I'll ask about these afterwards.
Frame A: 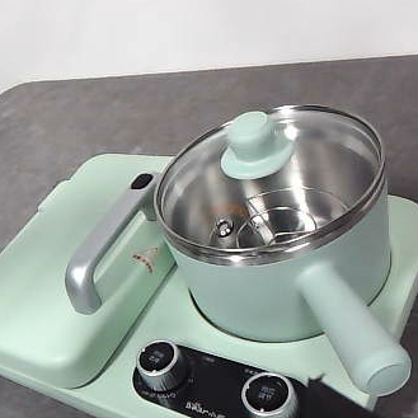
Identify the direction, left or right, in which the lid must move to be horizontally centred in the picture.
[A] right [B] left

[B]

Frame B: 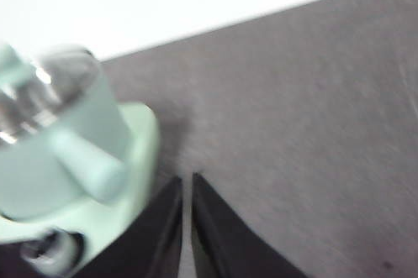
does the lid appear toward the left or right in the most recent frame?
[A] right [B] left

[B]

